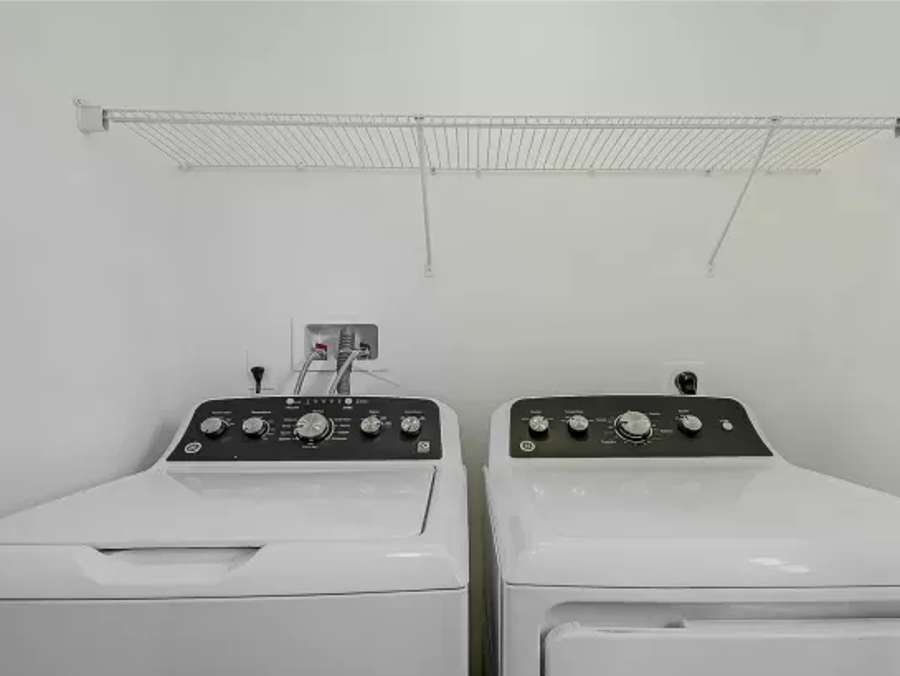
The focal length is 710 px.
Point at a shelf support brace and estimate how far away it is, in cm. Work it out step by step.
Location: (425, 190)
Opposite edges: (420, 116), (430, 276)
Size in pixels = sqrt((430 - 420)**2 + (276 - 116)**2) = 160 px
Actual size ~ 33.4 cm
Distance = focal length * actual size / size in pixels = 710 * 33.4 / 160 = 148.2 cm
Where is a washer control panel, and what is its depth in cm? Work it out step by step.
Location: (311, 428)
Opposite edges: (179, 442), (440, 425)
Size in pixels = sqrt((440 - 179)**2 + (442 - 425)**2) = 262 px
Actual size ~ 50.7 cm
Distance = focal length * actual size / size in pixels = 710 * 50.7 / 262 = 137.4 cm
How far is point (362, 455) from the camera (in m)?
1.34
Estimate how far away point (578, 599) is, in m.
0.88
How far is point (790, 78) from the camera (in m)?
1.73
